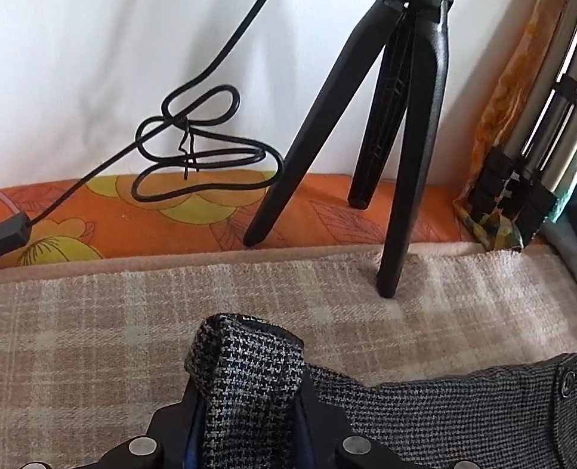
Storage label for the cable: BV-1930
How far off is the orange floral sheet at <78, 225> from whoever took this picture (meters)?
Approx. 0.206 m
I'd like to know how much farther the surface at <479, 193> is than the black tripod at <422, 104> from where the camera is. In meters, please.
Approx. 0.143 m
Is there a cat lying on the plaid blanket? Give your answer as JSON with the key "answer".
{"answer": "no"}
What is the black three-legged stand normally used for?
Holding a camera or phone steady
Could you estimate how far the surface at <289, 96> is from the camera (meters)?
Approx. 0.246 m
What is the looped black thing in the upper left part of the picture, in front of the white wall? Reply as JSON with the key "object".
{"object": "cable"}
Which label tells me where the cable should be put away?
BV-1930
